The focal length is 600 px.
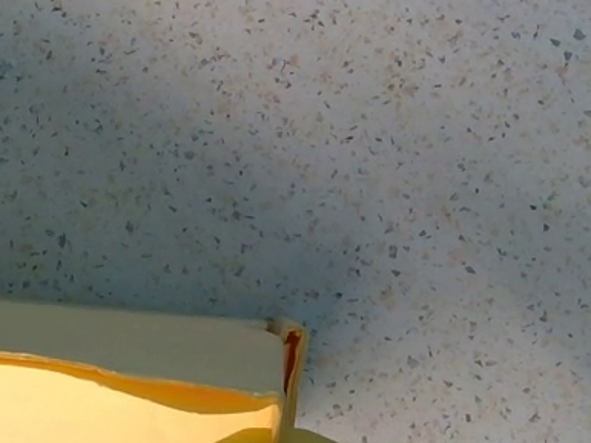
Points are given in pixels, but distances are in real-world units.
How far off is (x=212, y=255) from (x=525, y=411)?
0.412ft

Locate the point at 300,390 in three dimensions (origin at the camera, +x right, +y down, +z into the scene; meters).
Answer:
(0.001, 0.061, 0.216)

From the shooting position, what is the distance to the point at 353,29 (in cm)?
23.0

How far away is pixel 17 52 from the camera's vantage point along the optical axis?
23.2 cm

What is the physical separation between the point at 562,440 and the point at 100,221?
0.186 m

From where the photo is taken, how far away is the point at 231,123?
0.227 metres

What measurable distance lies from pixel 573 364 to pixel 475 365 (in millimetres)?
34

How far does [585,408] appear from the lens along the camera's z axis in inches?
8.43

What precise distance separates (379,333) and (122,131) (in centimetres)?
12.3

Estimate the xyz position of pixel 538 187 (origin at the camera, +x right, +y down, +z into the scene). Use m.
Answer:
(0.088, -0.012, 0.222)

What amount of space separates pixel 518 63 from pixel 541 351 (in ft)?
0.347

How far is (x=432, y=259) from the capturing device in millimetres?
221

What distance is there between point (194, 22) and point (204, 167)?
0.057m

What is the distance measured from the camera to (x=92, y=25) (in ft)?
0.763

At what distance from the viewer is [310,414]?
0.707 feet

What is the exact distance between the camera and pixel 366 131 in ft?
0.741

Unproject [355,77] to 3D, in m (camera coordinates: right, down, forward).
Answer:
(0.022, -0.054, 0.228)

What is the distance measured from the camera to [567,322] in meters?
0.217
